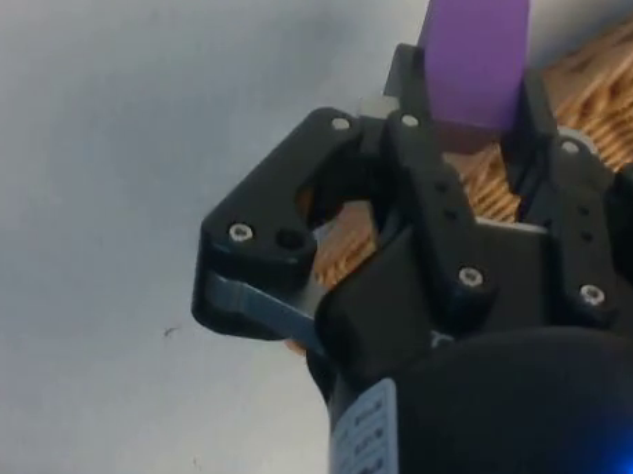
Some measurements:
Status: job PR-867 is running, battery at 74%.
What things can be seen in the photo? A gripper, a block, a woven basket and a pale surface
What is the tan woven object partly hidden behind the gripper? A wicker basket
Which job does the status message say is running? The job that is running is PR-867.
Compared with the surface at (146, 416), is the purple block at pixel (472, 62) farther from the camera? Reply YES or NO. NO
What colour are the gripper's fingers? Black
